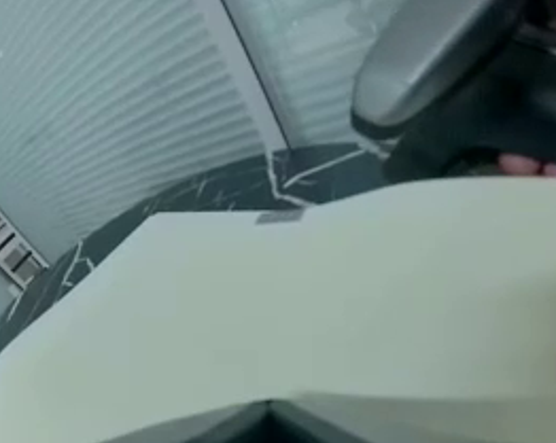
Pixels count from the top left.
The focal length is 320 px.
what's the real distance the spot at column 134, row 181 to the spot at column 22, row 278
1745 millimetres
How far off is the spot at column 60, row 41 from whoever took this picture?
466 millimetres
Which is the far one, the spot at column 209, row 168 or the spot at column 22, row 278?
the spot at column 22, row 278
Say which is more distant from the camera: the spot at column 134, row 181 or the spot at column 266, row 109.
the spot at column 134, row 181
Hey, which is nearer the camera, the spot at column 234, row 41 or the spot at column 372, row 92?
the spot at column 372, row 92
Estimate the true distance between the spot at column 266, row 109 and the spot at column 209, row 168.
180 millimetres
